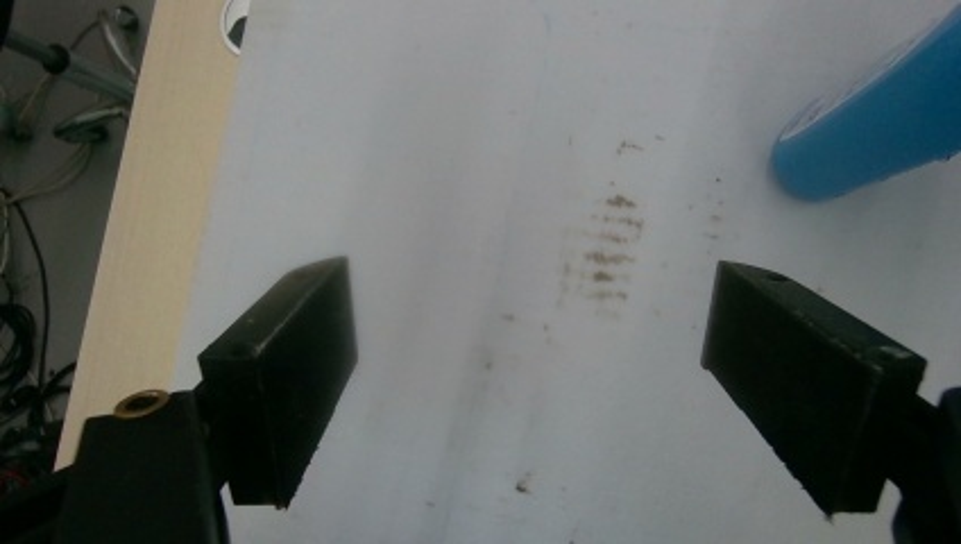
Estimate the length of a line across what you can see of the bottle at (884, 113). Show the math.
Real span ≈ 4.0 cm
Edges: (862, 80), (919, 165)
Span in the image = √((919 − 862)² + (165 − 80)²) = 102 px
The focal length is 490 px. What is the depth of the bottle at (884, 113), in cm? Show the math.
Distance = focal length × real span / span in the image = 490 × 4.0 / 102 = 19.2 cm
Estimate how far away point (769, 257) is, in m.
0.277
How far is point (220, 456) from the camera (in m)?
0.071
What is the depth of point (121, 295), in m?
0.355
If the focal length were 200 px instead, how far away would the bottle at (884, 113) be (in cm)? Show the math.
Distance = focal length × real span / span in the image = 200 × 4.0 / 102 = 7.8 cm
